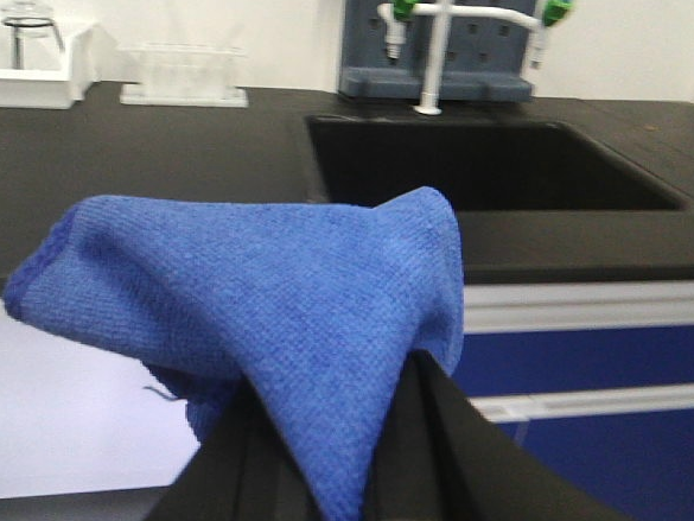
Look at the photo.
What's the z-distance of the point at (377, 520) from the camera in meters? Just the number. 0.078
Which is closer: the point at (662, 120), the blue cloth @ (280, 281)? blue cloth @ (280, 281)
Given the point at (670, 469) and the point at (61, 245), return the one farther from the camera. point at (670, 469)
What's the length of the vector from the blue cloth @ (280, 281) to the point at (203, 387) in meters? Just the number. 0.033
Which of the point at (249, 164) and the point at (203, 387) is at the front, depth-wise? point at (203, 387)
